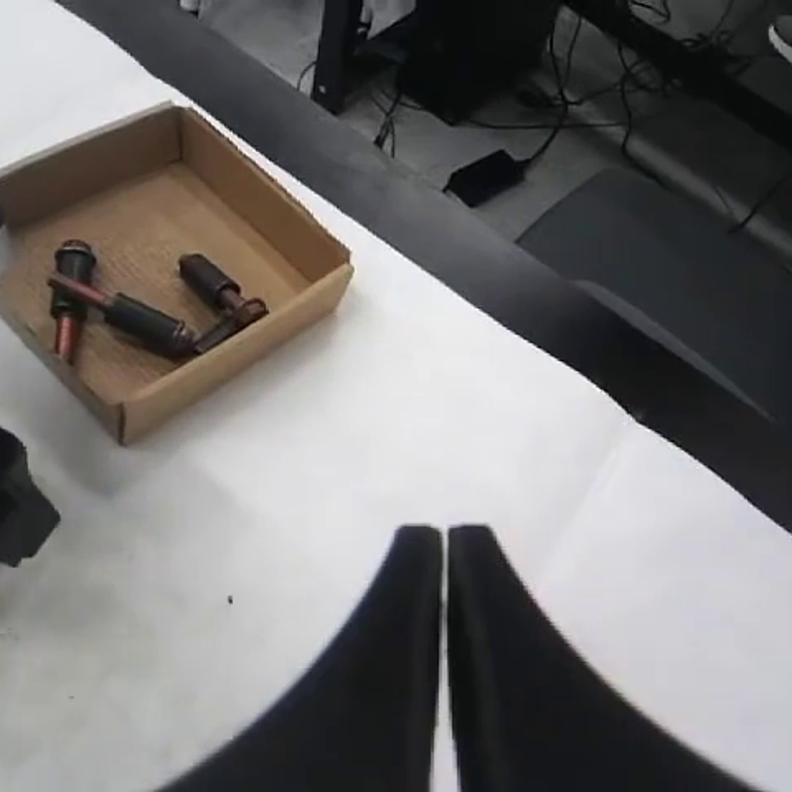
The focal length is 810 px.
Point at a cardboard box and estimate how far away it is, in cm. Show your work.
Pixel: (155, 188)
Endpoints: (22, 337), (264, 174)
Apparent span = sqrt((264 - 22)^2 + (337 - 174)^2) = 292 px
Physical span: about 16.2 cm
Depth = focal length * physical span / apparent span = 810 * 16.2 / 292 = 44.9 cm
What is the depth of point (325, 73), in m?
1.60
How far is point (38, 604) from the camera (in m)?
0.35
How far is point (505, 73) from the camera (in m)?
1.84
